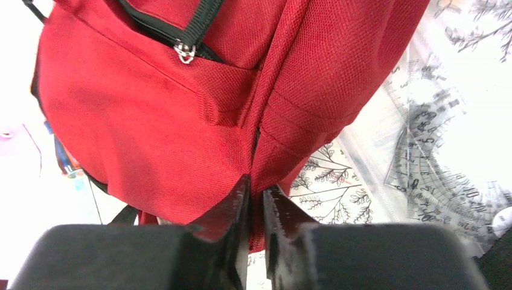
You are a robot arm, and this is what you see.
Along the tool's pointing axis, how far past the tip is the bag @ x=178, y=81 in cm?
Answer: Estimated 4.9 centimetres.
Current distance from fingertips to the zipper @ x=180, y=39 in cm?
Answer: Looks like 8.8 centimetres.
Give me the side offset to the bag, measured from the fingertips. In cm, please.
Answer: For the bag: 4.7 centimetres to the left.
